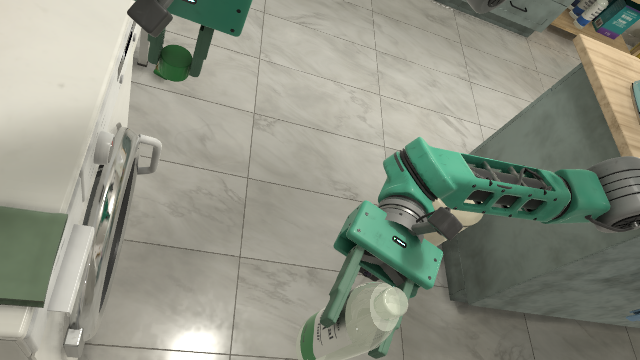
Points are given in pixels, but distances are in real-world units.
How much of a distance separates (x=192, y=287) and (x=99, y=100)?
2.917ft

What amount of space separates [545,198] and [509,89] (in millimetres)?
2270

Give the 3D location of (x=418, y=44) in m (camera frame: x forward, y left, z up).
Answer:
(2.545, -0.558, 0.768)

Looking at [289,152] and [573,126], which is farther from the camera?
[289,152]

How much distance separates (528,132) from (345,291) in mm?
1335

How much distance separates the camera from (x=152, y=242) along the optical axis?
142.4 cm

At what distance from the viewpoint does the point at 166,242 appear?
56.76 inches

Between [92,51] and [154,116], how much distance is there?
100.9 cm

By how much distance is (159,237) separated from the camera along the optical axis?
4.727ft

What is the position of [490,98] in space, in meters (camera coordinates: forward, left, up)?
(2.564, -0.973, 0.465)

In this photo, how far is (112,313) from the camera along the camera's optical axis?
1.283m

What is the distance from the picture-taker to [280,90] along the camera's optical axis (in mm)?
1957

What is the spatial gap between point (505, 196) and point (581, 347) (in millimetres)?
1687

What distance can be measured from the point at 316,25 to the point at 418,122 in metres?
0.710

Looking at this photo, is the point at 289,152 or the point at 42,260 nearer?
the point at 42,260

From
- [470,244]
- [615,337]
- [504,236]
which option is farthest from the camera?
[615,337]

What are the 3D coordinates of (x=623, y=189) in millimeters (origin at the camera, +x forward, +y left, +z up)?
(682, -461, -14)

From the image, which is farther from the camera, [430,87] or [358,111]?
[430,87]

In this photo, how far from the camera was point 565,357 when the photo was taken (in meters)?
1.855

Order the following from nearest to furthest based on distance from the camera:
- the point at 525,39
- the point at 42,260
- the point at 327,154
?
the point at 42,260, the point at 327,154, the point at 525,39

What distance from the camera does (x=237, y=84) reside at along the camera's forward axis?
1879 millimetres

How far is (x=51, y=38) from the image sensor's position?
25.98 inches

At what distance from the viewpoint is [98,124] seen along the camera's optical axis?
0.654 metres
